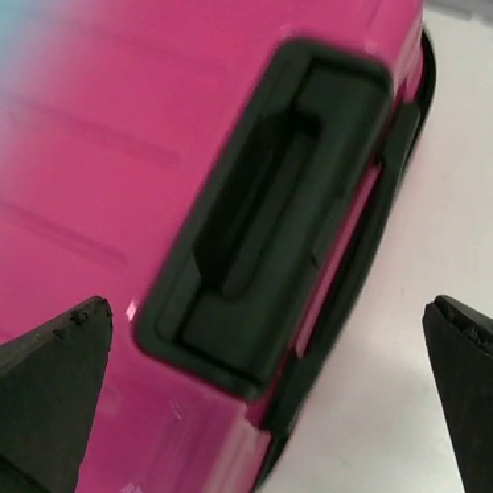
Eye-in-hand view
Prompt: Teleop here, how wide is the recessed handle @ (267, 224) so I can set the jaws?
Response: Looks like 66 mm.

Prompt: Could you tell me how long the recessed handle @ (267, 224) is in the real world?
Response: It measures roughly 172 mm.

